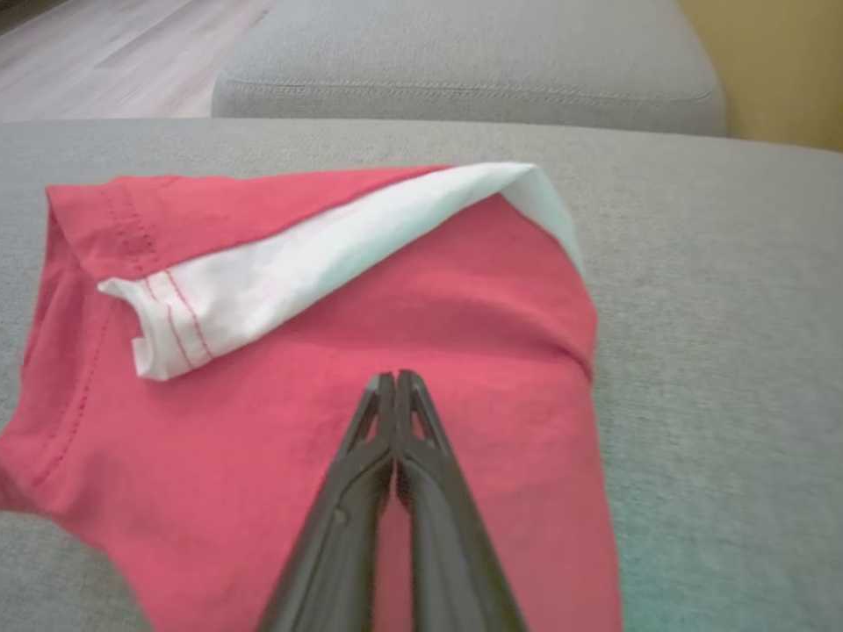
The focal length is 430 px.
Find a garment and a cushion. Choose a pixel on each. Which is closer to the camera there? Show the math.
Garment: pixel (238, 292), depth ≈ 11.2 cm
Cushion: pixel (558, 62), depth ≈ 40.2 cm
Depths: 11.2 < 40.2
Closer: garment
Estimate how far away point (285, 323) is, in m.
0.119
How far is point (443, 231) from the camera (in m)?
0.129
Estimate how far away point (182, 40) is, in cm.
150.8
